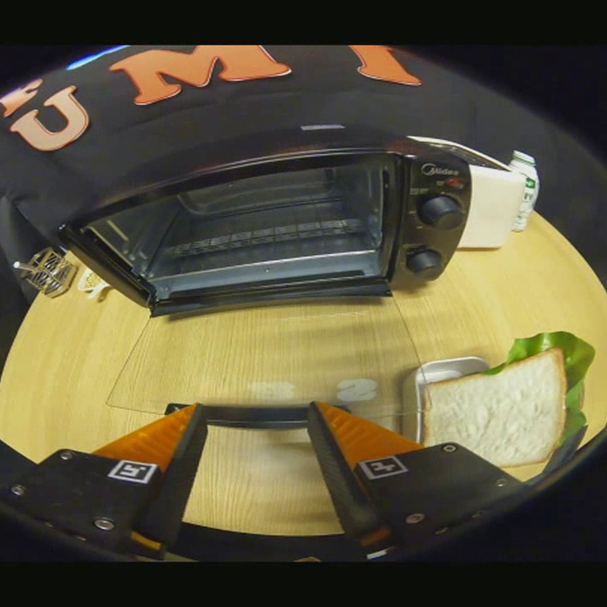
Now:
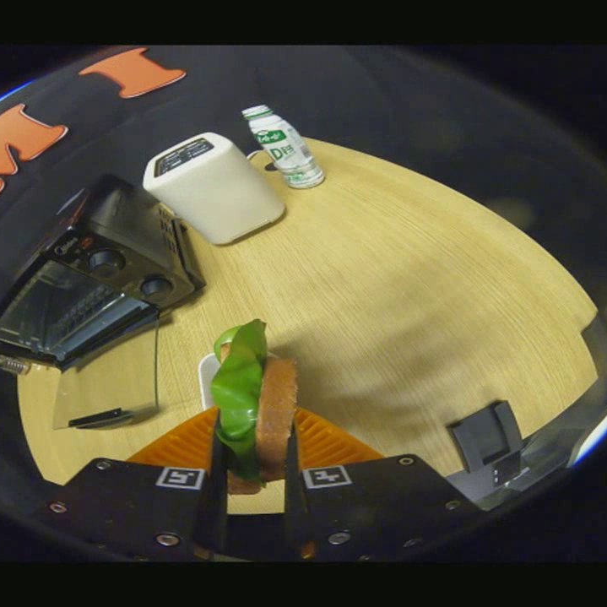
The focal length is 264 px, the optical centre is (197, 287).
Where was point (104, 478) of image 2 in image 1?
on the gripper
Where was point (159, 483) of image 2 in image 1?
on the gripper
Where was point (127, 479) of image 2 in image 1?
on the gripper
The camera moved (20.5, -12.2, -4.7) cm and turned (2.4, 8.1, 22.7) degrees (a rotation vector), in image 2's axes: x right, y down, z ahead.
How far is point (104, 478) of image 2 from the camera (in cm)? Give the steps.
In image 1: it moves with the camera, so can't triangulate
Depth ≈ 6.5 cm
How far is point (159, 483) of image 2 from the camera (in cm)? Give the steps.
In image 1: it moves with the camera, so can't triangulate
Depth ≈ 6.7 cm
